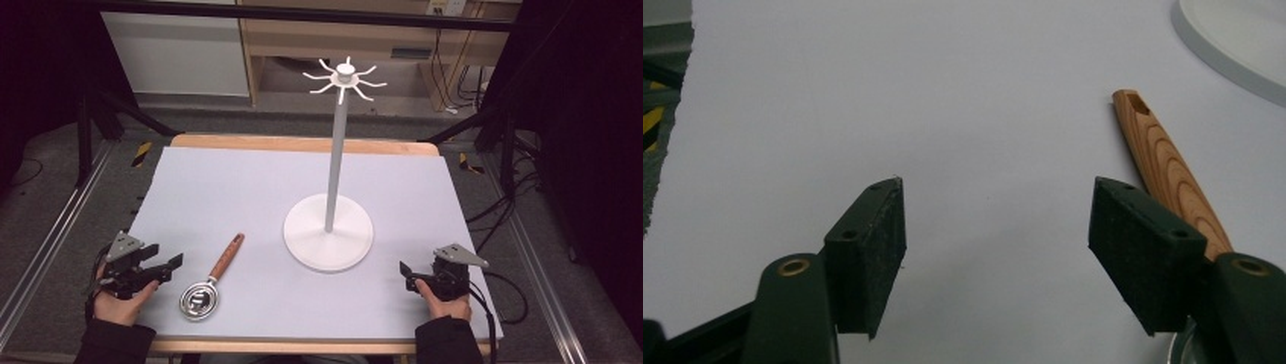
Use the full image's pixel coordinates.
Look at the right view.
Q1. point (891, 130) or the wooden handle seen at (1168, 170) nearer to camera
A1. wooden handle seen at (1168, 170)

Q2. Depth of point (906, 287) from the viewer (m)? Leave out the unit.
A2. 0.134

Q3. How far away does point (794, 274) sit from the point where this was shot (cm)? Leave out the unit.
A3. 6.5

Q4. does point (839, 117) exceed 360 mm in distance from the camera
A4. nope

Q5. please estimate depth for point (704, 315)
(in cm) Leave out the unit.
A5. 12.3

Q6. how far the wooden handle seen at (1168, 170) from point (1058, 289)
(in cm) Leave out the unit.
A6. 7.9

